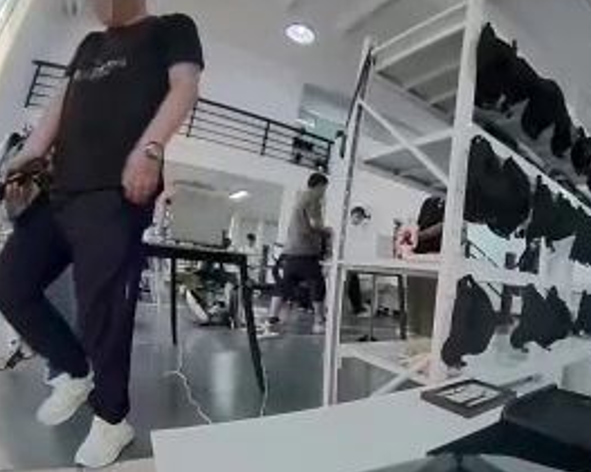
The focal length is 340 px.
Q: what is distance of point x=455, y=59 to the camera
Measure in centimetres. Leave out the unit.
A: 117
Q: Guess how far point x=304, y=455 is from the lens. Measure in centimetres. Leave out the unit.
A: 36
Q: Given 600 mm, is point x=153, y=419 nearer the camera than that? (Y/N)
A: N
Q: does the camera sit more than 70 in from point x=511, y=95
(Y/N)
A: N
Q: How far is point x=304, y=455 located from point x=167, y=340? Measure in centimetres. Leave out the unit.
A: 265
